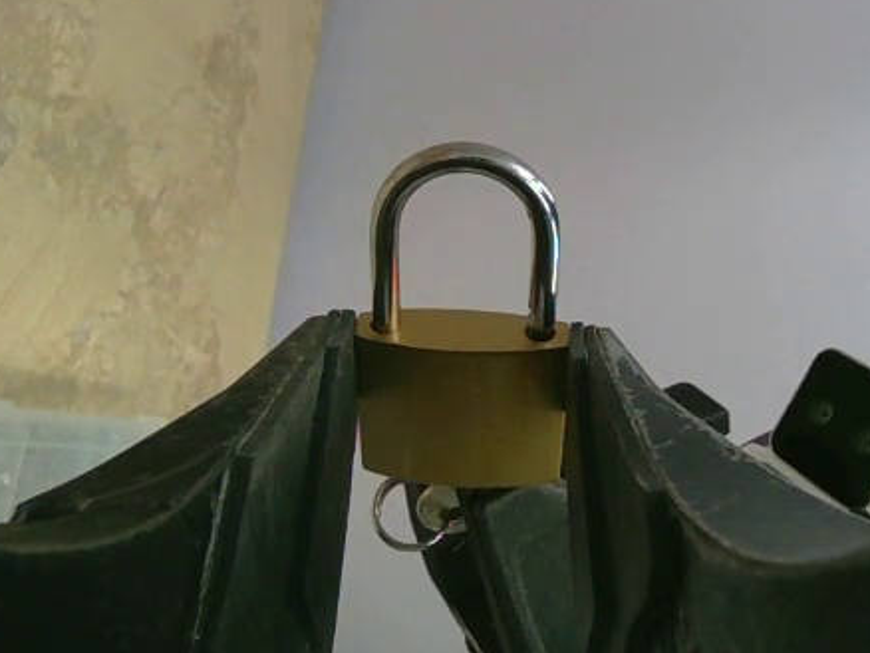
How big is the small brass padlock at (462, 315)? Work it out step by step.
True span ≈ 5.7 cm
Edges: (454, 485), (471, 144)
Apparent span = sqrt((471 - 454)^2 + (485 - 144)^2) = 341 px
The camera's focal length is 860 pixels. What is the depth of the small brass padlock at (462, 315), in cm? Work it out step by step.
Depth = focal length * true span / apparent span = 860 * 5.7 / 341 = 14.4 cm
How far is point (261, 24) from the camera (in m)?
0.652
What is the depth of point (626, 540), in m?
0.080
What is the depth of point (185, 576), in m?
0.064
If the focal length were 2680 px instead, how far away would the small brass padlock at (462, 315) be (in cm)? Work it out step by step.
Depth = focal length * true span / apparent span = 2680 * 5.7 / 341 = 44.8 cm
